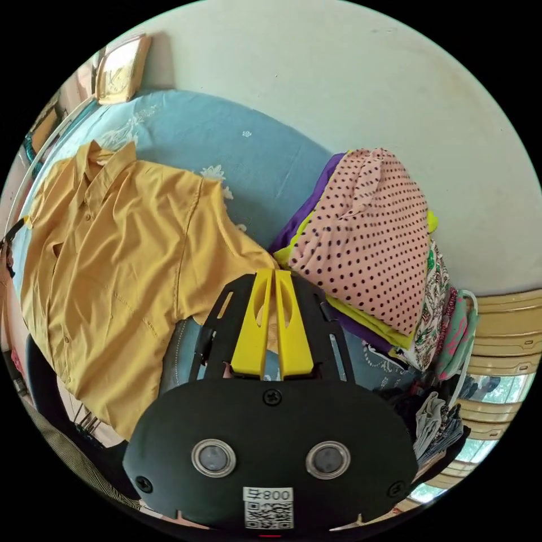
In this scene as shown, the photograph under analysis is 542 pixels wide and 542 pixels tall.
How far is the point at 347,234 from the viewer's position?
17.7 centimetres

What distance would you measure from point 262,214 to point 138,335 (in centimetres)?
30.8

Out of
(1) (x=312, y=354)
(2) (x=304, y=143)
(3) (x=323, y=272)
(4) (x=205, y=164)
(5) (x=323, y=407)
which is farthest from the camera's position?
(2) (x=304, y=143)

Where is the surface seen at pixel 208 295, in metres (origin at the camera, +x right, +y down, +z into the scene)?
(-0.097, 0.032, 0.237)

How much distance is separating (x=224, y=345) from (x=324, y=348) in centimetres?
4.6

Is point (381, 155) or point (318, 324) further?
point (381, 155)

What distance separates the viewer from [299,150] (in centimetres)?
30.8

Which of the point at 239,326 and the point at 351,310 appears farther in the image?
the point at 351,310

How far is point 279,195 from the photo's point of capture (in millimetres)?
288

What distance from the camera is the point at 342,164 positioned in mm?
222

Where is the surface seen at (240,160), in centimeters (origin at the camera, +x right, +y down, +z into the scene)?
(-6.1, -23.5, 27.1)

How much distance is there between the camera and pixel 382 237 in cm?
20.1

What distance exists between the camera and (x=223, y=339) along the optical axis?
6.9 cm

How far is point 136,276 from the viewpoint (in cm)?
20.7

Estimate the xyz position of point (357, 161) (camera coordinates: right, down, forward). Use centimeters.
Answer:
(16.3, -21.1, 22.3)

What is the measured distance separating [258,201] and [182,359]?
312mm

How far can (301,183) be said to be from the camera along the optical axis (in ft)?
0.991

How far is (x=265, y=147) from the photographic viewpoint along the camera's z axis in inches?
11.29

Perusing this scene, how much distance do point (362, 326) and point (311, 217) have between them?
18.6 centimetres

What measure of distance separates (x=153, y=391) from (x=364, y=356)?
46.3 cm

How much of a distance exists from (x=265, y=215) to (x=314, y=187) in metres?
0.139

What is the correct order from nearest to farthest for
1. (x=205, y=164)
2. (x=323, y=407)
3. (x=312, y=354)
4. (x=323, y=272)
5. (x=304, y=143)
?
(x=323, y=407) → (x=312, y=354) → (x=323, y=272) → (x=205, y=164) → (x=304, y=143)
